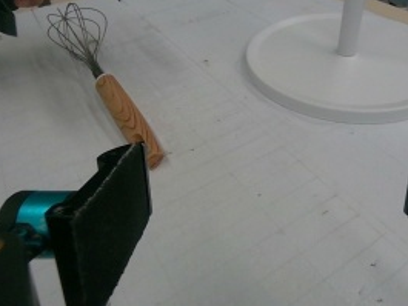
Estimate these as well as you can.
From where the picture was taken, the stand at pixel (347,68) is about 12 inches away.
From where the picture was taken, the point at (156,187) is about 10 inches away.
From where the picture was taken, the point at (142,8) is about 20 inches away.
